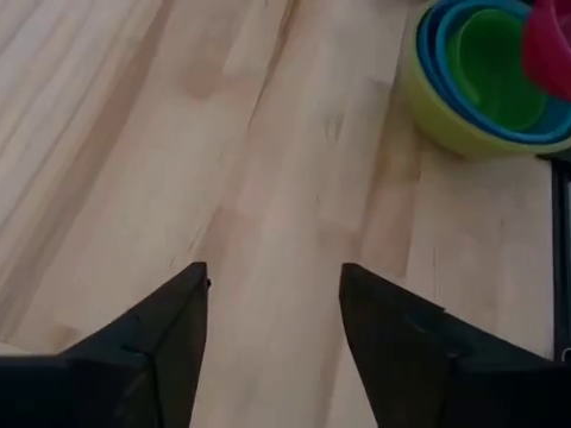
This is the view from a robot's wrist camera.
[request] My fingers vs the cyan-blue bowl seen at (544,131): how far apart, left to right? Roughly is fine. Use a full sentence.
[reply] The sideways correction needed to align the end effector with the cyan-blue bowl seen at (544,131) is 25 centimetres right.
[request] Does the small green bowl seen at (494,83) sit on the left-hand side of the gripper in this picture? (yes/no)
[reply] no
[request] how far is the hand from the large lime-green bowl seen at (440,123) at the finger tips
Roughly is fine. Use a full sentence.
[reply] The large lime-green bowl seen at (440,123) is located 31 centimetres from the end effector's fingertips.
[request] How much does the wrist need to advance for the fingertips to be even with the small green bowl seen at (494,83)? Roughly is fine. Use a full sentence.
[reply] Projected onto the approach axis, the distance from the fingertips to the small green bowl seen at (494,83) comes to 30 centimetres.
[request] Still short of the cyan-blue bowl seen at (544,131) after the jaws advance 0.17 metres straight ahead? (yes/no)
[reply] yes
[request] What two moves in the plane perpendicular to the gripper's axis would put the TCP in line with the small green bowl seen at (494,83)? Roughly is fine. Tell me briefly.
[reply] The gripper should go 23 centimetres right and 5 centimetres up.
